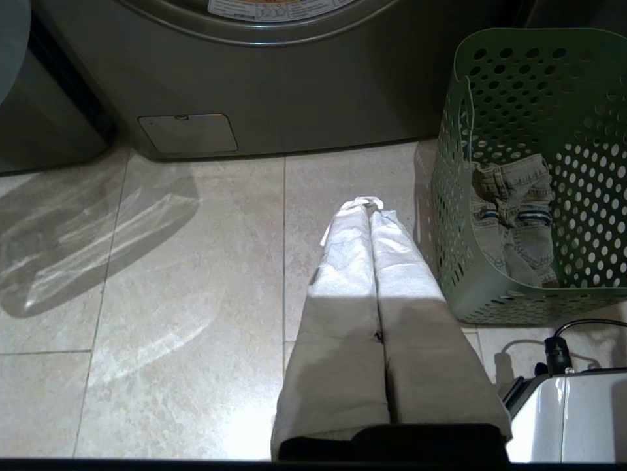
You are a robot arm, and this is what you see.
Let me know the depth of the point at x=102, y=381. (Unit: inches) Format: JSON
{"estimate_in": 27.8}
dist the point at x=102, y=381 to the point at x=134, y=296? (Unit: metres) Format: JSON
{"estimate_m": 0.150}
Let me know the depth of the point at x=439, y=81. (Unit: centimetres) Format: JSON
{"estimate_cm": 72.3}
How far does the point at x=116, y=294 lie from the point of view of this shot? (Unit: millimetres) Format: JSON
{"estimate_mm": 769}
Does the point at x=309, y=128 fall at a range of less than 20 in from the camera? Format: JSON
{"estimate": false}
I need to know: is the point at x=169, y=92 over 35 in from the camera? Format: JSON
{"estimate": false}
